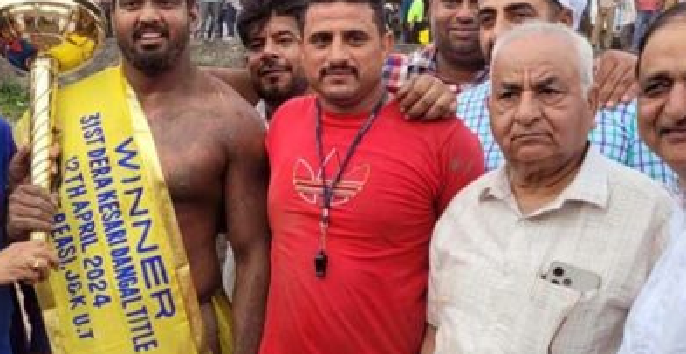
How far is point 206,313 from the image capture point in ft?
11.9

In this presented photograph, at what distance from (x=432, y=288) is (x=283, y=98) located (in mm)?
1719

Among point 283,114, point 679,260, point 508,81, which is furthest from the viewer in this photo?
point 283,114

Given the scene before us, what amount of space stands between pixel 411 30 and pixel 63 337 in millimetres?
20537

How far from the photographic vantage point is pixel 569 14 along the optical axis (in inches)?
147

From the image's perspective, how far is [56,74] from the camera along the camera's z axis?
11.6ft

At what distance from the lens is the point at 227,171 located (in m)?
3.50

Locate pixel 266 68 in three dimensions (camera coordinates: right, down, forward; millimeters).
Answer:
(-305, -428, 4467)

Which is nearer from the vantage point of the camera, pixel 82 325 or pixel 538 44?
pixel 538 44

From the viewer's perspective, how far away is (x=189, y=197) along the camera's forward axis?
3.54 m

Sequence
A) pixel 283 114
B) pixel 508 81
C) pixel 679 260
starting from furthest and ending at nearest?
pixel 283 114 → pixel 508 81 → pixel 679 260

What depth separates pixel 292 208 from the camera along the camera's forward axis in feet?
10.4

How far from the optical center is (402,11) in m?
25.6

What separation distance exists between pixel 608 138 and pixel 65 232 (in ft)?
5.57

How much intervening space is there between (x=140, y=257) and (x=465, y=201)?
1146mm

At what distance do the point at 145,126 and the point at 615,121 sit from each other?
145cm

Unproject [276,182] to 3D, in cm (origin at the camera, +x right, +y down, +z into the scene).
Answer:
(-19, 2, 323)

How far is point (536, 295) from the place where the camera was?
2.64 metres

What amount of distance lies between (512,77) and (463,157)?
468 mm

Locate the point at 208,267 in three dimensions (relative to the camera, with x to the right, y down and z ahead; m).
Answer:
(-0.43, 0.29, 3.62)

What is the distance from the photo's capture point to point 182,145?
138 inches

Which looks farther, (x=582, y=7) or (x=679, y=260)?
(x=582, y=7)

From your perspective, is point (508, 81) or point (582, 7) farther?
point (582, 7)
